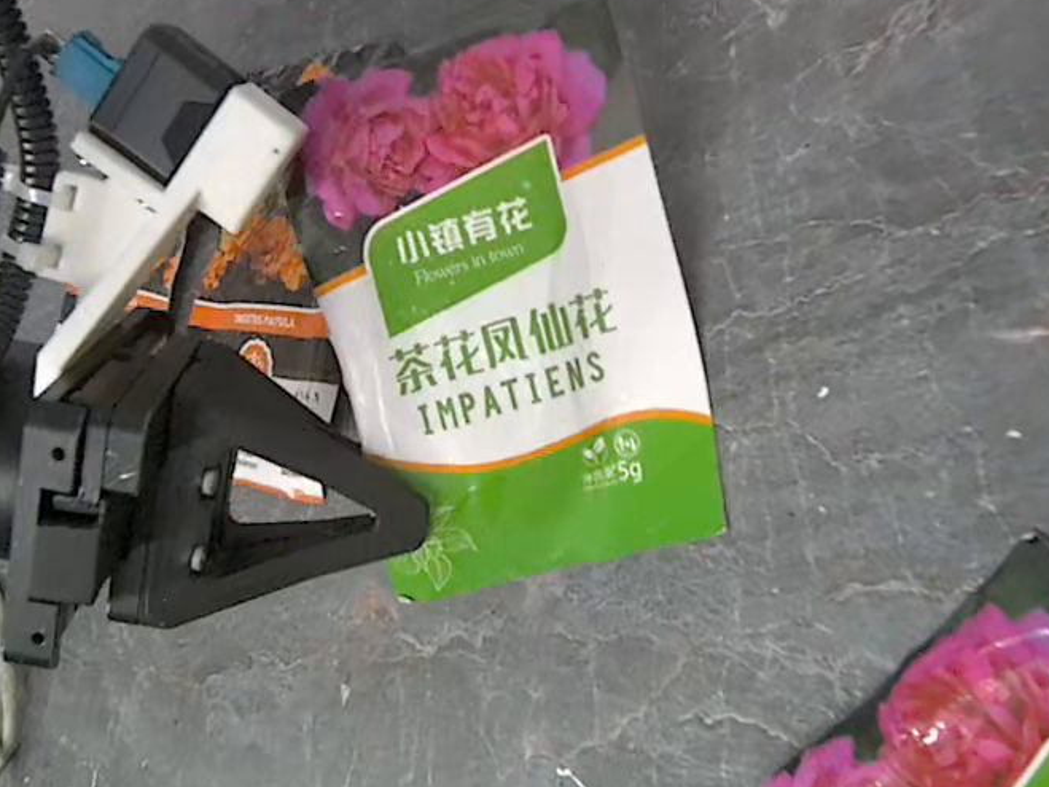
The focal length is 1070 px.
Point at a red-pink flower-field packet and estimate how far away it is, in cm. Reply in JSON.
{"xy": [479, 211], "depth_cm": 37.3}
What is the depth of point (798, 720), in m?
0.264
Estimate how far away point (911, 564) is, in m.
0.254
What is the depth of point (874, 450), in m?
0.266
